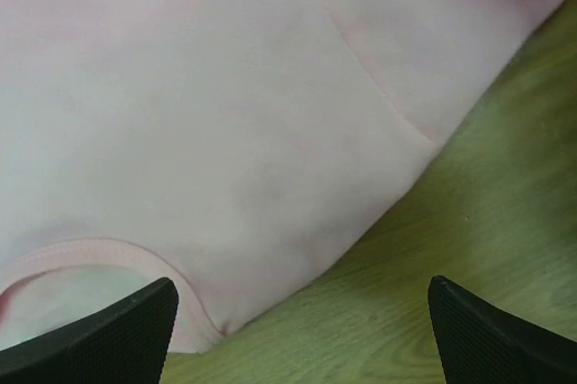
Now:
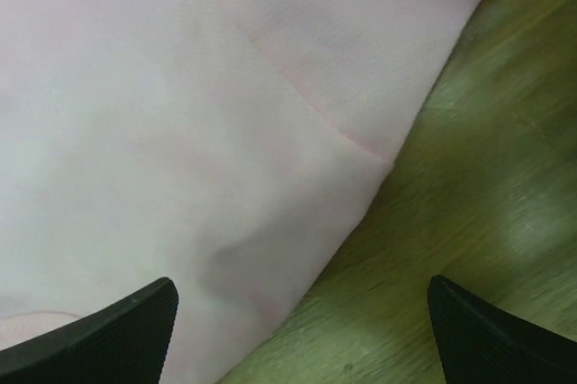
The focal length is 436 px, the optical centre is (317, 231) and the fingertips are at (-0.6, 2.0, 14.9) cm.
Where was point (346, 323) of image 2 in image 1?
[378, 279]
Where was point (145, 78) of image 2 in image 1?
[245, 51]
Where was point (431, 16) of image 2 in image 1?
[491, 38]
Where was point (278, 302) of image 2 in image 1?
[324, 254]
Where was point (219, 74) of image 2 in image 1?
[309, 57]
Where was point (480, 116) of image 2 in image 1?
[514, 122]
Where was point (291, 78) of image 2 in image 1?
[370, 68]
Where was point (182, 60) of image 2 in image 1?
[279, 41]
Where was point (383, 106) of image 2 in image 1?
[442, 102]
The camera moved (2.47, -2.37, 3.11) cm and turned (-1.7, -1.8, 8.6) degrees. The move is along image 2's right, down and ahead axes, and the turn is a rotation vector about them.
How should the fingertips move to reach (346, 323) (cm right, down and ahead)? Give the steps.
Same point in image 1: (378, 279)
Lens distortion: small
With the camera's turn undone = (378, 279) rotated by (1.7, 1.8, -8.6) degrees = (397, 256)
Shift in y = 256 − 323 = -67 px
Pixels from centre = 256 − 231 = 25 px
Depth = (focal length × move down − pixels from centre × move ahead) / shift = (436 × (-2.37) − 25 × 3.11) / (-67) = (-1033.32 − 77.75) / (-67) = -1111.07 / (-67) = 16.6 cm
Right of the camera = (x − centre x) × depth / focal length = (346 − 317) × 16.6 / 436 = 1.1 cm
Down from the camera = (y − centre y) × depth / focal length = (323 − 231) × 16.6 / 436 = 3.5 cm
From the fingertips = (right, down, depth) − fingertips = (1.1, 3.5, 16.6) − (-0.6, 2.0, 14.9) = (1.7, 1.5, 1.7) cm
Between the fingers? no
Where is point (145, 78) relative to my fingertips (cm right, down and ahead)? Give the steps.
Same point in image 1: (245, 51)
Lens distortion: small
With the camera's turn undone = (245, 51) rotated by (1.7, 1.8, -8.6) degrees = (231, 49)
Shift in x = 231 − 145 = 86 px
Pixels from centre = 231 − 317 = -86 px
Depth = (focal length × move right − pixels from centre × move ahead) / shift = (436 × 2.47 − (-86) × 3.11) / 86 = (1076.92 − (-267.46)) / 86 = 1344.38 / 86 = 15.6 cm
Right of the camera = (x − centre x) × depth / focal length = (145 − 317) × 15.6 / 436 = -6.2 cm
Down from the camera = (y − centre y) × depth / focal length = (78 − 231) × 15.6 / 436 = -5.5 cm
From the fingertips = (right, down, depth) − fingertips = (-6.2, -5.5, 15.6) − (-0.6, 2.0, 14.9) = (-5.6, -7.5, 0.7) cm
Between the fingers? no
